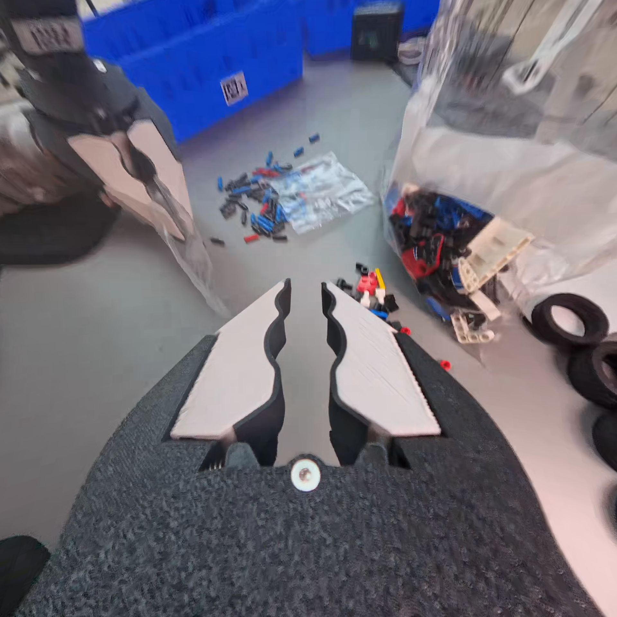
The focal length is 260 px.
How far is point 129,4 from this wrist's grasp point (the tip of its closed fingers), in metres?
0.57

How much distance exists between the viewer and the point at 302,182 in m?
0.31

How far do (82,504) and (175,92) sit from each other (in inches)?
17.94

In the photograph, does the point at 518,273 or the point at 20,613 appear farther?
the point at 518,273

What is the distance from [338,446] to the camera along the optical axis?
0.19 meters

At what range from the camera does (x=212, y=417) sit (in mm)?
67

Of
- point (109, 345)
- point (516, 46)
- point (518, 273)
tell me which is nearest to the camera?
point (516, 46)

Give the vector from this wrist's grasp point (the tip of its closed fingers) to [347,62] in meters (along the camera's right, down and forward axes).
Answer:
(0.068, -0.412, 0.296)

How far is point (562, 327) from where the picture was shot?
0.664 feet

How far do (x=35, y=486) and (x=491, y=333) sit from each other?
364 mm

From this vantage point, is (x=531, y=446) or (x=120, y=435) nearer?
(x=120, y=435)

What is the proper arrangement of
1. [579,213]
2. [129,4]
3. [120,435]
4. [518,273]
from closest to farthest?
1. [120,435]
2. [579,213]
3. [518,273]
4. [129,4]

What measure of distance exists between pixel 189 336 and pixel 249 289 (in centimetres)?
7.1

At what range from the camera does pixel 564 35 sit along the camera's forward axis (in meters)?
0.09

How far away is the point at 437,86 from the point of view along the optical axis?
0.396ft

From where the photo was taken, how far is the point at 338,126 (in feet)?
1.20

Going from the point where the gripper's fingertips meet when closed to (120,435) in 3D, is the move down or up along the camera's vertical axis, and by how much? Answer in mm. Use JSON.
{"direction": "down", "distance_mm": 45}

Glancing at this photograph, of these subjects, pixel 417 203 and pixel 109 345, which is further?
pixel 109 345

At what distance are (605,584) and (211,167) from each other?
50.2cm

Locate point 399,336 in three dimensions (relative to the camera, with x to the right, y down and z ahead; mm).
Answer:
(33, 10, 94)

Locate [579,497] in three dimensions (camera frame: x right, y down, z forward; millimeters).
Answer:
(169, 118, 161)

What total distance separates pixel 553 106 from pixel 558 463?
20.5cm

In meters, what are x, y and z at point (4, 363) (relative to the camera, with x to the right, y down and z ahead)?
(-0.291, 0.053, 0.249)

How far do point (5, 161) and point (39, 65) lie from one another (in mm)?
129

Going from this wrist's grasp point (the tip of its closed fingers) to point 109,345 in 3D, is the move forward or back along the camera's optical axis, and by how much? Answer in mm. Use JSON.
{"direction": "forward", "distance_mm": 93}

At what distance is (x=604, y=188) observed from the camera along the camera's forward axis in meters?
0.11

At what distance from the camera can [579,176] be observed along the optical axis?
117 mm
